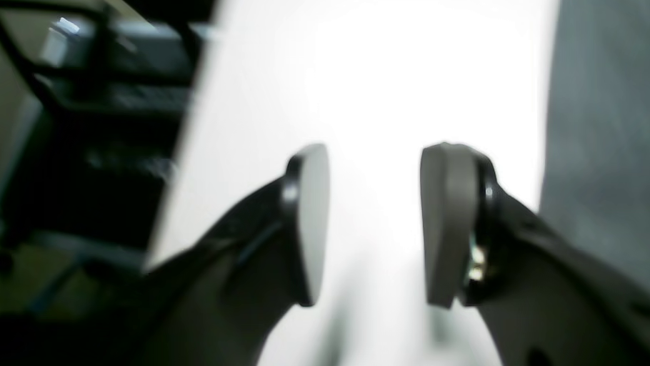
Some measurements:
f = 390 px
<question>Estimate the distance that separates the spot at (439,76) and the spot at (378,249). In mm, please. Just the number.</question>
<answer>107</answer>
<question>From this vantage point, how far off is the spot at (483,363), in mm? Just the number.</question>
<answer>170</answer>
<question>Is the spot at (627,27) more distant from the camera than 300 mm? Write 1 for yes and 0 for no.</question>
<answer>0</answer>
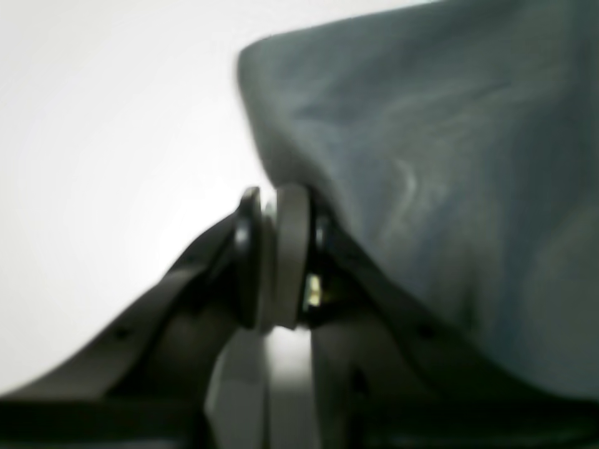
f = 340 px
<question>Estimate the distance that separates the spot at (54,384) and the spot at (404,318). In mm, please. Just the number.</question>
<answer>60</answer>
<question>From this vantage point, how far off is the spot at (404,318), in mm? Just the number.</question>
<answer>67</answer>
<question>Is the spot at (54,384) more distant from the camera than 90 mm? Write 1 for yes and 0 for no.</question>
<answer>0</answer>
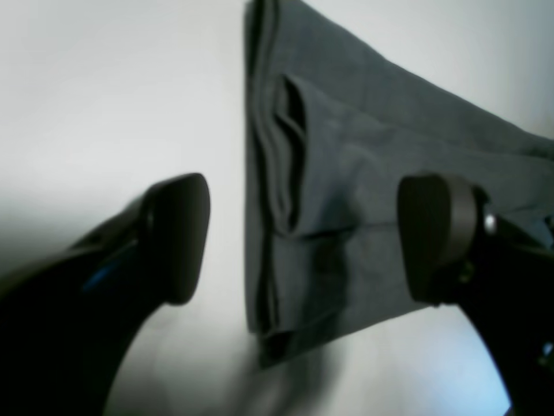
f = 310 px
<question>Estimate the distance that separates the spot at (142,100) and the spot at (219,257). In mm, please. Just the number.</question>
<answer>60</answer>
<question>From this vantage point, how far off is the spot at (17,145), in mm? Just the number.</question>
<answer>92</answer>
<question>Is the spot at (138,17) more distant from the camera than 63 mm? Write 1 for yes and 0 for no.</question>
<answer>1</answer>
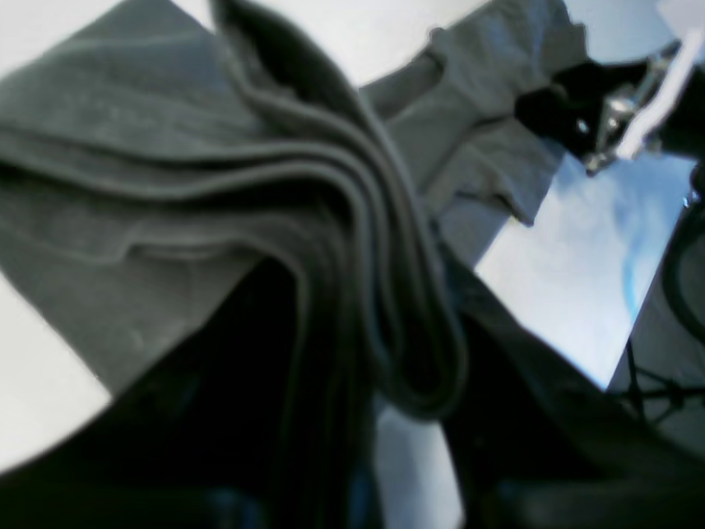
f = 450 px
<question>Estimate the distance that separates the spot at (397,25) and the spot at (596,262). In mm, please. Just the number.</question>
<answer>246</answer>
<question>From this vantage point, how far off is the spot at (569,161), in mm? Just the number.</question>
<answer>380</answer>
<question>Is the spot at (596,262) more distant from the camera than 600 mm? Write 1 for yes and 0 for no.</question>
<answer>0</answer>
